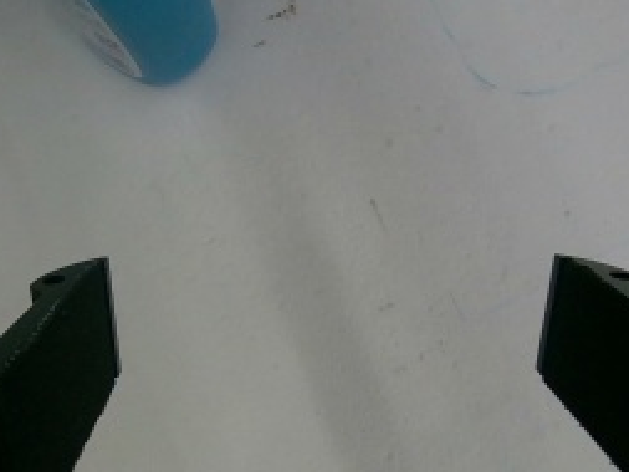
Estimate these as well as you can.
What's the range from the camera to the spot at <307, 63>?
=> The spot at <307, 63> sits about 23.8 cm away.
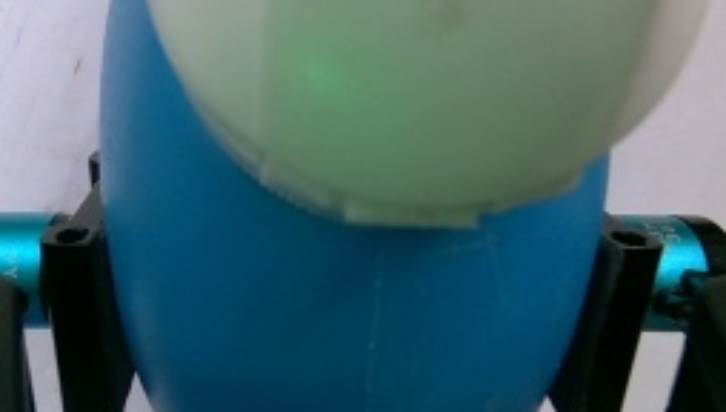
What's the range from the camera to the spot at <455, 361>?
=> The spot at <455, 361> sits about 7.6 cm away.
